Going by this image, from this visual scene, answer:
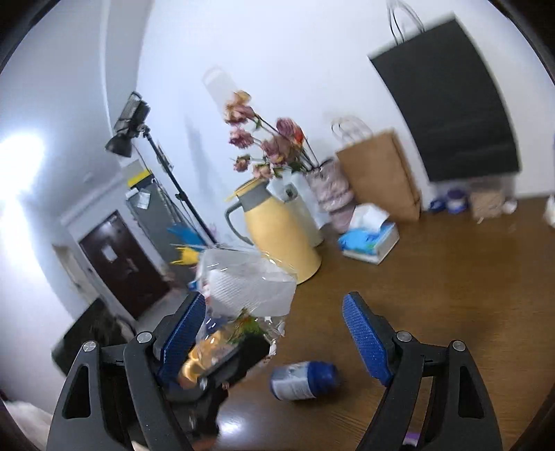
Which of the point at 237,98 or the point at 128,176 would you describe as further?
the point at 128,176

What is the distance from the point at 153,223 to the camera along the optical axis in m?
2.515

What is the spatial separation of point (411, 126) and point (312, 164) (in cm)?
33.2

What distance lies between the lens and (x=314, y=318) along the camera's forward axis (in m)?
0.439

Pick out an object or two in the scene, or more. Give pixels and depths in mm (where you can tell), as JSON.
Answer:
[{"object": "cup", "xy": [249, 288]}, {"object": "blue-capped jar", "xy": [301, 380], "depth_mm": 249}]

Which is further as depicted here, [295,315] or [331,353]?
[295,315]

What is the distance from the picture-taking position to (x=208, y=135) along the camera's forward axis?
110.3 centimetres

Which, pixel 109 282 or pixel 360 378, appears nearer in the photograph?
pixel 360 378

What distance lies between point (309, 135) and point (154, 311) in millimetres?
4357

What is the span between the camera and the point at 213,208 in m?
1.731

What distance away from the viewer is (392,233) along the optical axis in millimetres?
472

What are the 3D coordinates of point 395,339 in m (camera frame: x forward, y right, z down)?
(0.072, 0.052, 0.044)

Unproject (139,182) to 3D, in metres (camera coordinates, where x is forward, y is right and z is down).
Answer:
(2.421, -1.825, -0.720)

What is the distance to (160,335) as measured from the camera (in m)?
0.075

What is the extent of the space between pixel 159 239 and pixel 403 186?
2.789 metres

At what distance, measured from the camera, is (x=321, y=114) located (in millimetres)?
593

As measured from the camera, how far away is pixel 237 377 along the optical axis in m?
0.108

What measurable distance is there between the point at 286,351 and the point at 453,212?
54.5 centimetres
